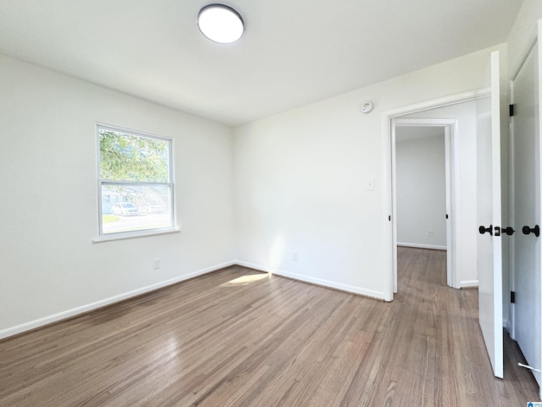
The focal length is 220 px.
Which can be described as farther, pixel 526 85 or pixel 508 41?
pixel 508 41

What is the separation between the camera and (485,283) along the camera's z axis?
5.52 feet

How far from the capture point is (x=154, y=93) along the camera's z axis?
2.72 metres

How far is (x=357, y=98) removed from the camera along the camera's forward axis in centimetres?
266

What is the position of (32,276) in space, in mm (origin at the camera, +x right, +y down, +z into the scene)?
(-2234, 687, 2124)

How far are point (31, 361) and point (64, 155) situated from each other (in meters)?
1.81

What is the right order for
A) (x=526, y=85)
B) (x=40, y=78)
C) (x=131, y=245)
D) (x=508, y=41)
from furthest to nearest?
1. (x=131, y=245)
2. (x=40, y=78)
3. (x=508, y=41)
4. (x=526, y=85)

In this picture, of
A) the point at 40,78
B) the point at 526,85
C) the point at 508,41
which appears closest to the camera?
the point at 526,85

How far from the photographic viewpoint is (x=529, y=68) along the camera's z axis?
1436 millimetres

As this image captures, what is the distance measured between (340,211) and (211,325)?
1925 millimetres

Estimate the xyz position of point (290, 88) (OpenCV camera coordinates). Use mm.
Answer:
(229, -1340, 2614)

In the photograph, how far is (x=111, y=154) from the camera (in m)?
2.67

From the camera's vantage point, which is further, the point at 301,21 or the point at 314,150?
the point at 314,150

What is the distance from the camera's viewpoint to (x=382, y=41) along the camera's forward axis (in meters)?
1.83

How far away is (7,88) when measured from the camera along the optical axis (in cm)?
199

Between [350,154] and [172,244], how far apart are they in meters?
2.70

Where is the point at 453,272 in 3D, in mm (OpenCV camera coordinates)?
(2345, 885, 2863)

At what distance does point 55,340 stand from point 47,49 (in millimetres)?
2480

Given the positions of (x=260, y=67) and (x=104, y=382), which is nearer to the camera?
(x=104, y=382)

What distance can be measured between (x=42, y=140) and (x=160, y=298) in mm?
2047

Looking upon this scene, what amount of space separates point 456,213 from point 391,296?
4.77 feet

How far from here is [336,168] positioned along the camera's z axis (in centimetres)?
286

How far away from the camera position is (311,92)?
2733 mm
